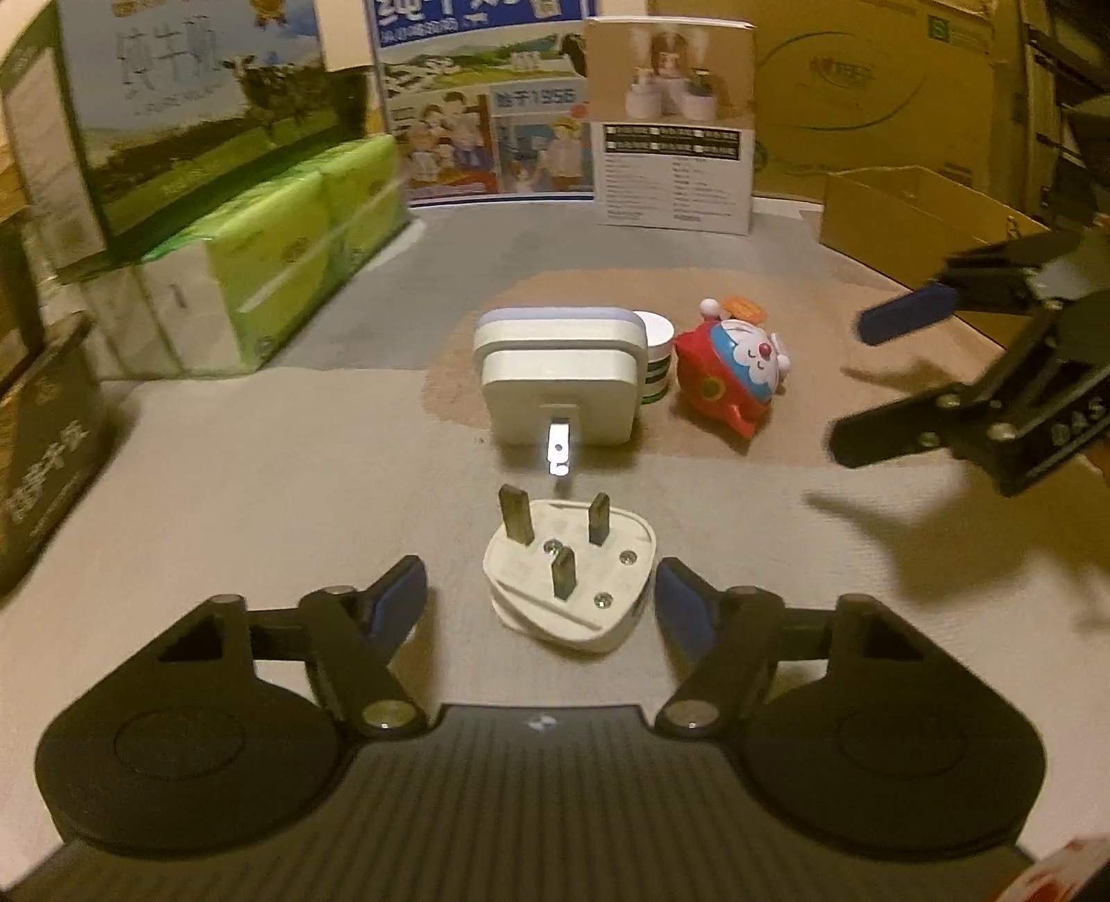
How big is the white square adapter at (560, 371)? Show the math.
Physical size ≈ 5.9 cm
Edge pixels: (560, 307), (560, 474)
Size in the image = 474 − 307 = 167 px
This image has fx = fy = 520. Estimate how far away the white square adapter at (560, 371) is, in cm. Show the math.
Depth = focal length × physical size ÷ size in the image = 520 × 5.9 ÷ 167 = 18.4 cm
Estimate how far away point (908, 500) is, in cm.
17.5
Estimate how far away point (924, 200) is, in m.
0.405
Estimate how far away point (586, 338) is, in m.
0.171
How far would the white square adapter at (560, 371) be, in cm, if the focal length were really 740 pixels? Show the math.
Depth = focal length × physical size ÷ size in the image = 740 × 5.9 ÷ 167 = 26.1 cm
